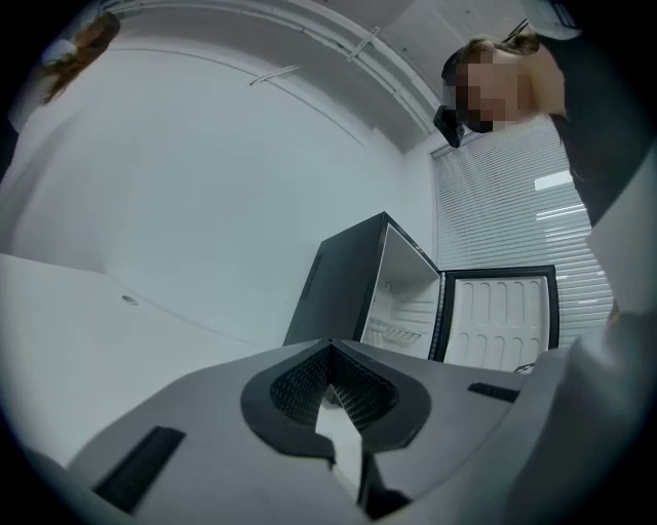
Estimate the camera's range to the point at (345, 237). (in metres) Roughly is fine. ~0.50 m
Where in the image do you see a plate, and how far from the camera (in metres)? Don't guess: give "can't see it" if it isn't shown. can't see it
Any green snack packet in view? Nope
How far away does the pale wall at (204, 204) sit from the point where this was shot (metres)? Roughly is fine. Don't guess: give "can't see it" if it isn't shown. ~0.46 m
